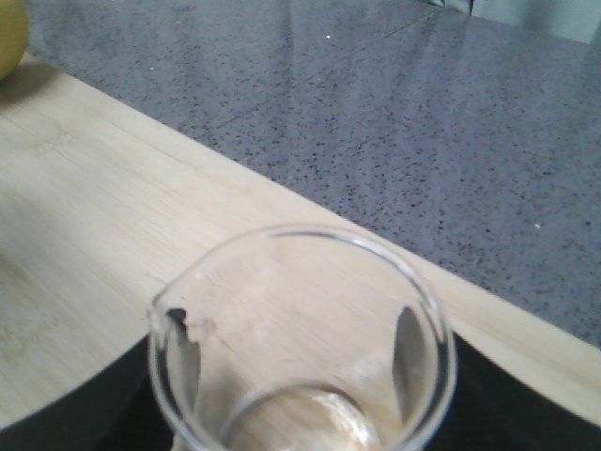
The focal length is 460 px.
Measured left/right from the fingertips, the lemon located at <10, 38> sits 15.5 centimeters left.
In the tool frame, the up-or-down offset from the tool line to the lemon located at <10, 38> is 7.2 centimeters up.
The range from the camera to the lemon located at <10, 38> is 24.7 centimeters.
